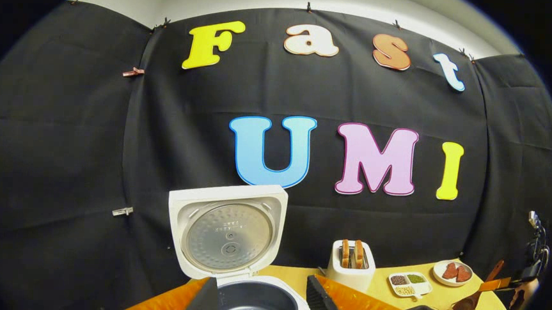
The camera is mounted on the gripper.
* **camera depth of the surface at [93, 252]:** 494 mm
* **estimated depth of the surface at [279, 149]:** 767 mm
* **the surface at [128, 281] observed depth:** 611 mm
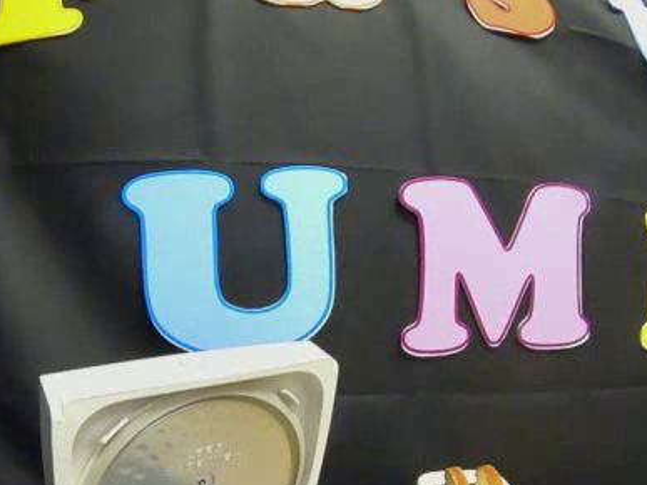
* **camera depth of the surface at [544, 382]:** 823 mm
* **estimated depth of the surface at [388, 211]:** 817 mm
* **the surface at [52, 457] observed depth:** 273 mm
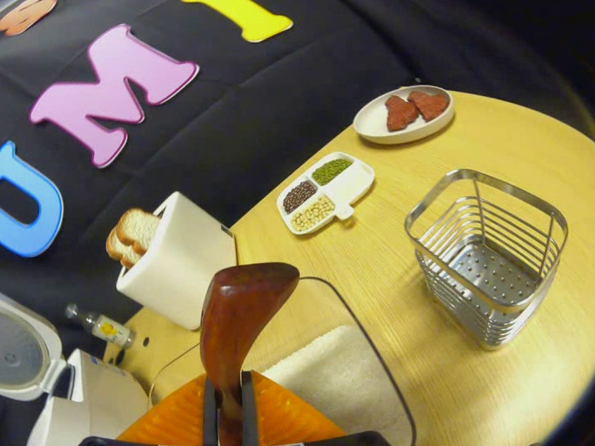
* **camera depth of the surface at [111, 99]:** 445 mm
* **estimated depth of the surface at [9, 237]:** 409 mm
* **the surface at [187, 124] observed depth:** 537 mm
